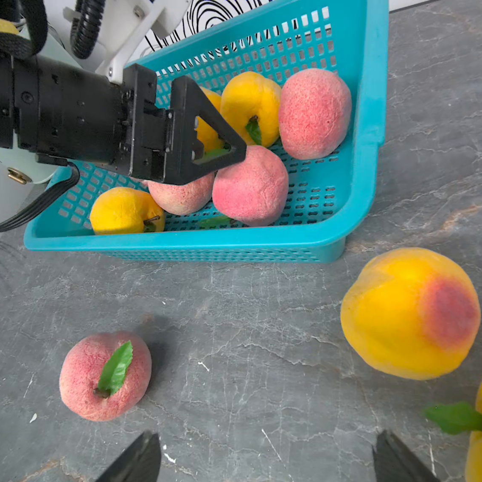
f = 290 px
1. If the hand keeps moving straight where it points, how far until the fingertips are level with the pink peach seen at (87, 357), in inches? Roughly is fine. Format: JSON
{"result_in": 5}
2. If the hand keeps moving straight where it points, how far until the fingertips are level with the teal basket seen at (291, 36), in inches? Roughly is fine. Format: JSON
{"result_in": 12}
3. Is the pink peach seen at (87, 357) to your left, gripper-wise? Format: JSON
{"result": true}
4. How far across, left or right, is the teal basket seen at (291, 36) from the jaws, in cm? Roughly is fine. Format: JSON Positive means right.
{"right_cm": 2}
